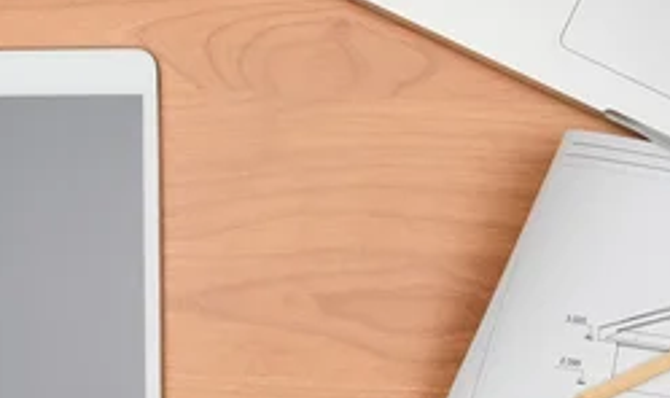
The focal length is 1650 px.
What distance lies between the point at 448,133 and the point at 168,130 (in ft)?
0.40

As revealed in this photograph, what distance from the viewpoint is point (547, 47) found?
705mm

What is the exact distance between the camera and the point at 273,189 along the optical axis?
0.72 meters

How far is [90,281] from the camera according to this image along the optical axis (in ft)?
2.30

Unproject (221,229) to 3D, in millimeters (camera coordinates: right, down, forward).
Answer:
(-49, 13, 714)

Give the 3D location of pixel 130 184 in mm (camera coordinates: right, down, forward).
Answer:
(-88, -6, 706)

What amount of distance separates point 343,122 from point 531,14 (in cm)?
9

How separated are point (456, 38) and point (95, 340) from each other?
0.20 meters

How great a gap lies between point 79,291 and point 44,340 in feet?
0.08

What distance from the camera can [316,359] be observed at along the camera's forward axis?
71 centimetres

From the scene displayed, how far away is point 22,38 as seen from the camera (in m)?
0.71

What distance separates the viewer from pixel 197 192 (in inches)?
28.1

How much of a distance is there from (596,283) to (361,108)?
124 millimetres

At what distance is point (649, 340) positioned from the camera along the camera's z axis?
71 centimetres

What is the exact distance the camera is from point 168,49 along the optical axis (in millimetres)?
716

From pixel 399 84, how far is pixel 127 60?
0.39 ft

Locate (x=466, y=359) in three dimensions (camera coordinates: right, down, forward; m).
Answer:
(0.06, 0.07, 0.71)

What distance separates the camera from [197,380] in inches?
27.9
